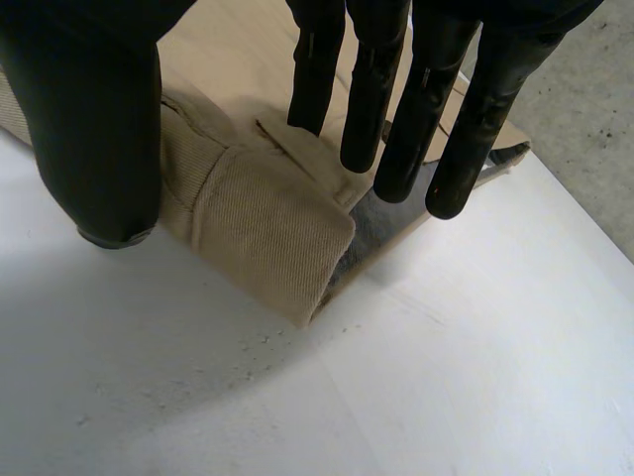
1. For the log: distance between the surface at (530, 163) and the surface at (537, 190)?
88 mm.
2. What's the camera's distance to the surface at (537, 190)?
432 mm.
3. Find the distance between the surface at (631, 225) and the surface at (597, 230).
45 mm.
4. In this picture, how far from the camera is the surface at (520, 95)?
556 mm.
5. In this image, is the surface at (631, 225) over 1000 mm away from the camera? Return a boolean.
False
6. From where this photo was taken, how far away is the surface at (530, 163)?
502 mm.
